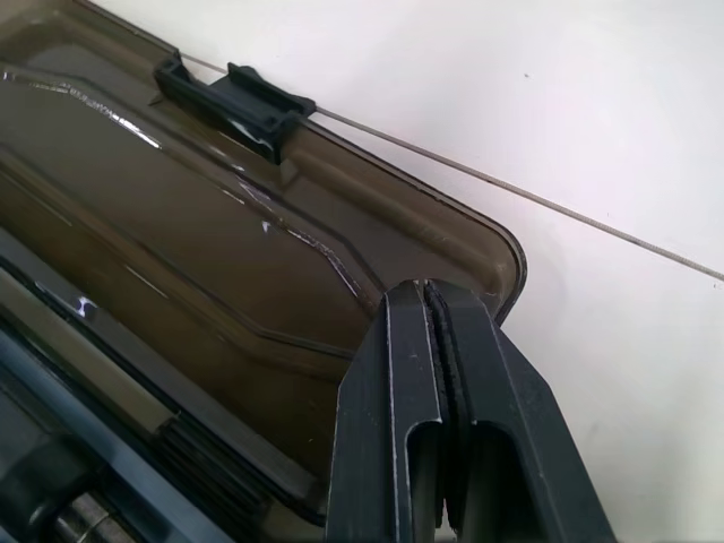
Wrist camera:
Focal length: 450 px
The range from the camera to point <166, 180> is 145mm.
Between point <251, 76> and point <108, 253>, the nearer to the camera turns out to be point <108, 253>.
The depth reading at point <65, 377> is 105mm.
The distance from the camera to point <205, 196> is 142mm.
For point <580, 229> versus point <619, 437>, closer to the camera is point <619, 437>.
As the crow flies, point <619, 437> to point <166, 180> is 150mm.
